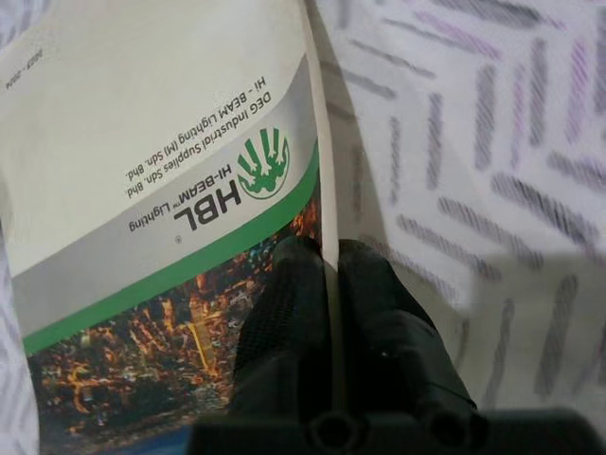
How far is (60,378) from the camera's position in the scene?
160 millimetres

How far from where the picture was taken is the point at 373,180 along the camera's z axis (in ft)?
0.388

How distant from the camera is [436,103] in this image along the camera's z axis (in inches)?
4.55

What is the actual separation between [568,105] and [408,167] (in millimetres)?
45

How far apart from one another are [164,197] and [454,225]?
3.78 inches

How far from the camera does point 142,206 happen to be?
0.453 ft

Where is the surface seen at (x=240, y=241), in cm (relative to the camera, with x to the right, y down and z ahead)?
(-1.9, 0.5, 11.9)

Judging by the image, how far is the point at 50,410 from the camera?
0.162 m

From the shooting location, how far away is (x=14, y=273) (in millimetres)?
181

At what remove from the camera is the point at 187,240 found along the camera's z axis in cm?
12.8

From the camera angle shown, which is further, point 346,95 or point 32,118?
point 32,118

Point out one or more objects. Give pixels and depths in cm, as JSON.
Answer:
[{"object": "catalogue", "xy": [142, 191], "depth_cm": 13.8}]

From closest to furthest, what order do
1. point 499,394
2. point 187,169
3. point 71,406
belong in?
point 499,394 < point 187,169 < point 71,406

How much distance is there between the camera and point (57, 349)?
0.160m

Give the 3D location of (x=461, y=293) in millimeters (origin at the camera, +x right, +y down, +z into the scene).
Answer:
(46, 20, 109)

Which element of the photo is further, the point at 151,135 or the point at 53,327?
the point at 53,327

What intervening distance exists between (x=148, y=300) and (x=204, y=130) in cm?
6.4

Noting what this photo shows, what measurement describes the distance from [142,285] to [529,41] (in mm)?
146
